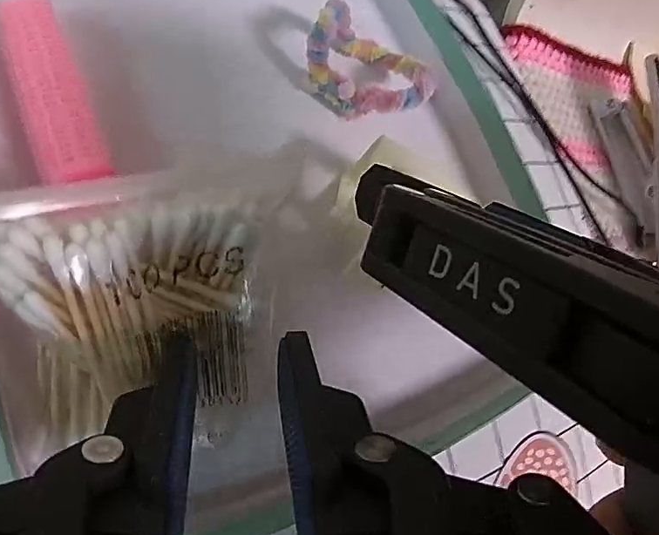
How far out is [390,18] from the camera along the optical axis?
313mm

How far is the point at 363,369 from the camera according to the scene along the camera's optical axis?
22.5 cm

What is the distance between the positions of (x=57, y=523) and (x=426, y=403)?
196 millimetres

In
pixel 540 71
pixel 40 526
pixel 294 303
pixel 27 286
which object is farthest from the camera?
pixel 540 71

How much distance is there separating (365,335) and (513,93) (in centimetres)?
24.0

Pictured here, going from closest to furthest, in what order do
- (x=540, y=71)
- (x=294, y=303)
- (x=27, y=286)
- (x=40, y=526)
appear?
(x=40, y=526), (x=27, y=286), (x=294, y=303), (x=540, y=71)

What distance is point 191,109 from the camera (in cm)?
22.8

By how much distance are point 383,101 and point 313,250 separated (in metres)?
0.096

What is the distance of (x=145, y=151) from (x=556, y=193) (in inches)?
10.93

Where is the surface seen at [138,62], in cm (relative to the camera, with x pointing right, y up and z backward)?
(-8.6, 9.4, -22.1)

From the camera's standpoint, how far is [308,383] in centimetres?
10.0

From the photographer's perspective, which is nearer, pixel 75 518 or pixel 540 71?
pixel 75 518

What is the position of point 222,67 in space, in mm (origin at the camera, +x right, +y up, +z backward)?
(-51, 98, -246)

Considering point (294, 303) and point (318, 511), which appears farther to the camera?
point (294, 303)

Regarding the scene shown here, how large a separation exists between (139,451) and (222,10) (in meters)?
0.248

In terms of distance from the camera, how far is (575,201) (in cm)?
36.2

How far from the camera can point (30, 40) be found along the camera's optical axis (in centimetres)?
16.9

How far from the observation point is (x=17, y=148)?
17.5 cm

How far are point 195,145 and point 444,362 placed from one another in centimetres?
15.2

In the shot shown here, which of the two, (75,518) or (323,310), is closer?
(75,518)

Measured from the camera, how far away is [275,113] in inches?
9.86

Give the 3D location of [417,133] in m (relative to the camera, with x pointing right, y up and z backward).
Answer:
(0.051, 0.073, -0.291)

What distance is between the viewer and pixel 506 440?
0.263m
